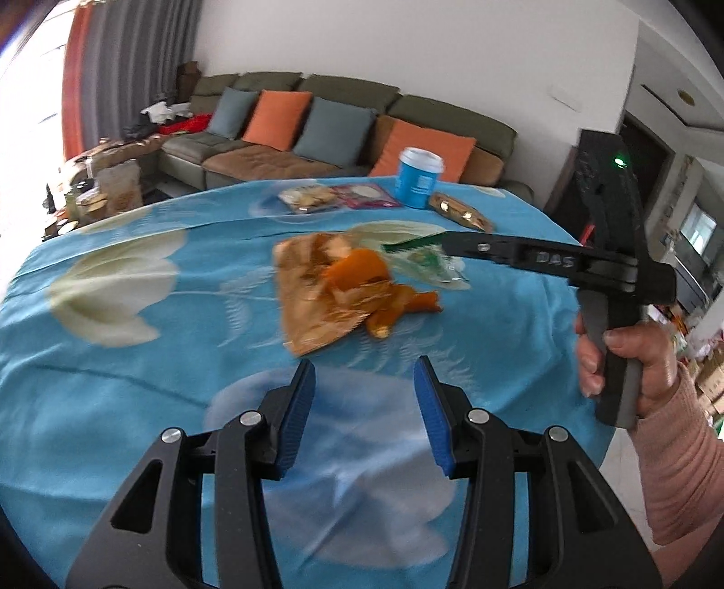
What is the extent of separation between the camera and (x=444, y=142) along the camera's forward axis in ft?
3.778

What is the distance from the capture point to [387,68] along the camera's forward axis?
1361 mm

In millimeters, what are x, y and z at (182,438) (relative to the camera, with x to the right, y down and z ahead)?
(-54, 43, 61)

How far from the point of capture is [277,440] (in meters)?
0.069

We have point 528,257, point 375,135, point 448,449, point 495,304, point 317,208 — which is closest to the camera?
point 448,449

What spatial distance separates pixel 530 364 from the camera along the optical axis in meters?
0.197

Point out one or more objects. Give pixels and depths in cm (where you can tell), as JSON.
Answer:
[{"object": "blue flowered cloth", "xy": [113, 408]}, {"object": "torn gold wrapper", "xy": [308, 299], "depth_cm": 19.2}]

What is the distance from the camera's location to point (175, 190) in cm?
156.7

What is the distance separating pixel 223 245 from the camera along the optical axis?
222mm

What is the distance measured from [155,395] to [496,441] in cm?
16.3

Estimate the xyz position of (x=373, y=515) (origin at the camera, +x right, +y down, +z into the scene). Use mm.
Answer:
(5, 107, 102)

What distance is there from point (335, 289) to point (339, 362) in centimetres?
5.3

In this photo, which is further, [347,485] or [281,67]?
[281,67]

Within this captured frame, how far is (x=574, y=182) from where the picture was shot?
1060 millimetres

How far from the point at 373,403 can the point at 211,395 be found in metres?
0.092

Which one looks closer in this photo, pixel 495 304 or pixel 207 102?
pixel 495 304

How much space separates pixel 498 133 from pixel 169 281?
1568mm

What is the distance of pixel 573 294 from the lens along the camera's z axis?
0.302 meters
